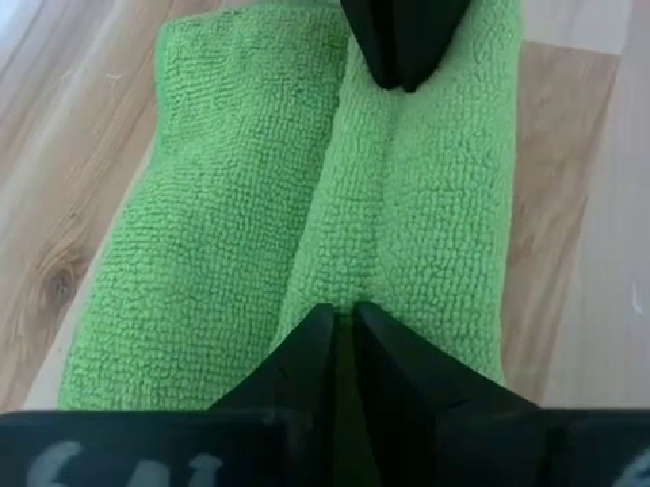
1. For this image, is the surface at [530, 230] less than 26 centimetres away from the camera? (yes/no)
yes
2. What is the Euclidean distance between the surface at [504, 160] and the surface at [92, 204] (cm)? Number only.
13.5
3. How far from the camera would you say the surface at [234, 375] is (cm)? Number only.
12.2
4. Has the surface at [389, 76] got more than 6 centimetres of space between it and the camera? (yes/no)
yes
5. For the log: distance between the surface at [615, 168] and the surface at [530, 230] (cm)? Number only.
3.1
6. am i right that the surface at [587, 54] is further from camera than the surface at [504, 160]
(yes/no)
yes
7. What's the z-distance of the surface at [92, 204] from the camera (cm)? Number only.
15.3
